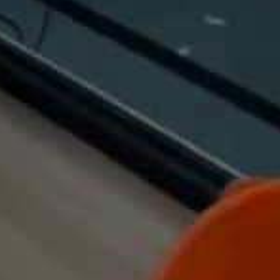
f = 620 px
Input: What's the distance to point (271, 189) from the camera position? Answer in metres. Just the number.
Output: 0.21
Input: How far away does point (155, 84) sit from the point where this was shot? Answer in metres. Just the number.
Output: 1.64
Input: Point (221, 54) or point (100, 174), farther from camera?
Output: point (221, 54)
Input: In terms of distance from the camera, by what margin does point (195, 39) exceed point (14, 96)? Answer in metres. Just the number.
Output: 1.41
Input: Judging from the image, how far is point (14, 96) from point (221, 54)? Answer in metres. Just the number.
Output: 1.43
Input: What depth would a depth sensor at the camera report for point (206, 121)? Answer in metres. Just the number.
Output: 1.58
